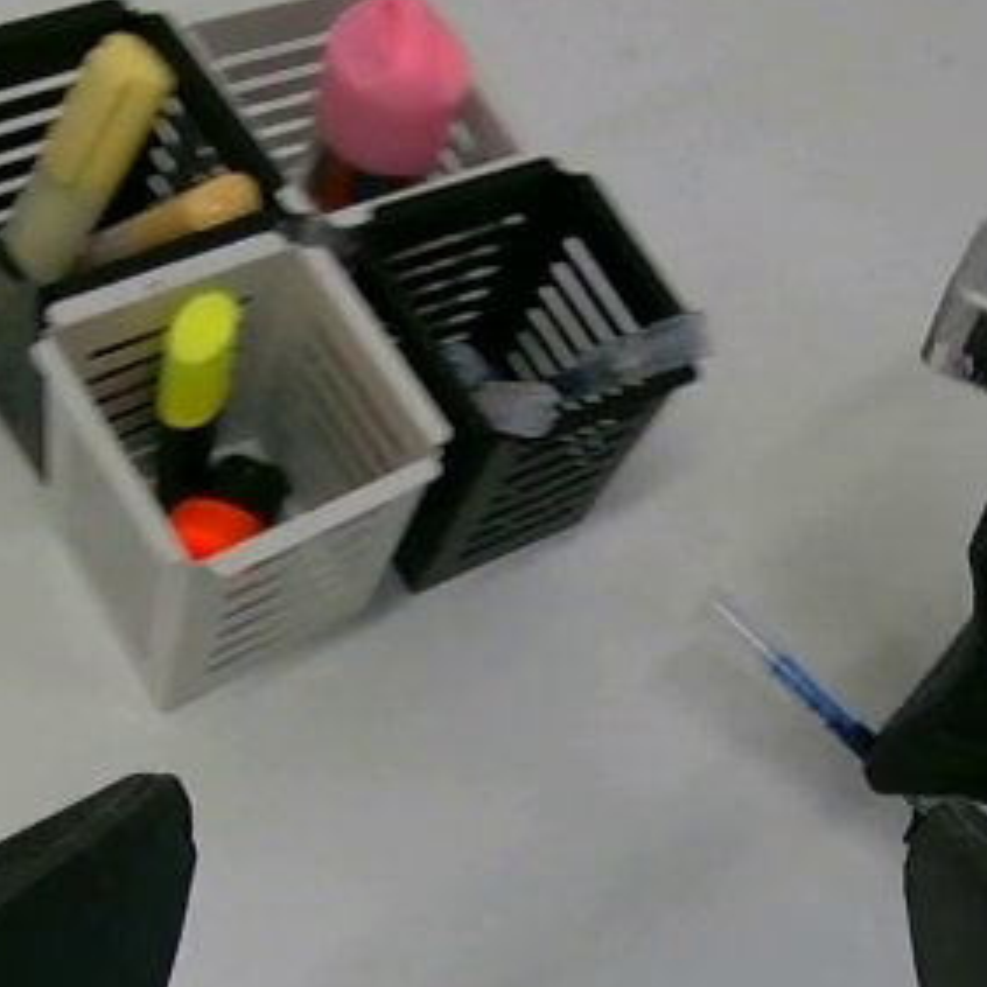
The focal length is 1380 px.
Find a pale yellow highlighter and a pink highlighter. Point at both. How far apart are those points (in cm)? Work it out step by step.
Pale yellow highlighter: pixel (75, 152), depth: about 39.8 cm
Pink highlighter: pixel (393, 78), depth: about 38.8 cm
Gap in the image plane: about 9.6 cm
Depth gap = 39.8 - 38.8 = 1.0 cm
Total distance = sqrt(gap in the image plane^2 + depth gap^2) = sqrt(9.6^2 + 1.0^2) = 9.7 cm
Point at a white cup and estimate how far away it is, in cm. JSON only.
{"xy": [271, 596], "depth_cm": 38.8}
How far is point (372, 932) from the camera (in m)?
0.42
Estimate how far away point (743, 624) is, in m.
0.51
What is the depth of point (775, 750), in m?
0.49
